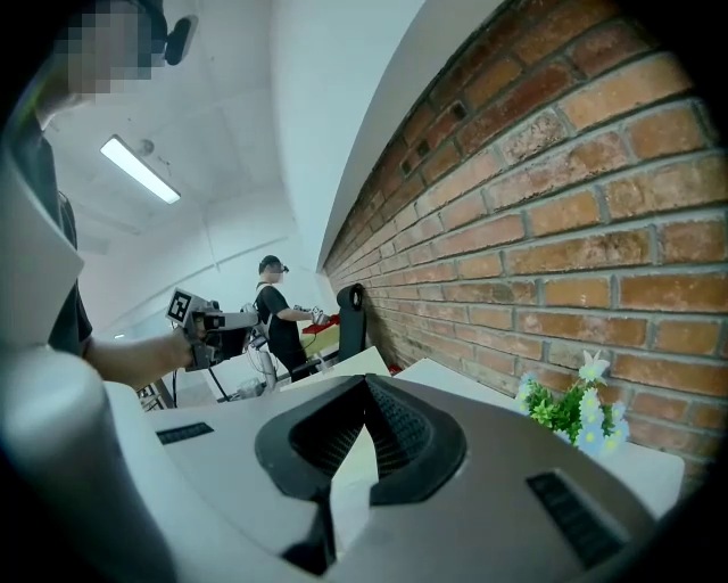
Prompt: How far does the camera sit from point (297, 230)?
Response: approx. 260.3 cm

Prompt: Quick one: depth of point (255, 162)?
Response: approx. 190.8 cm

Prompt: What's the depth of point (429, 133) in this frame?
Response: approx. 28.8 cm

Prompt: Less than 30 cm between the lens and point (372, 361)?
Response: no

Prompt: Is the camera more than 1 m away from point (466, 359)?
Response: no

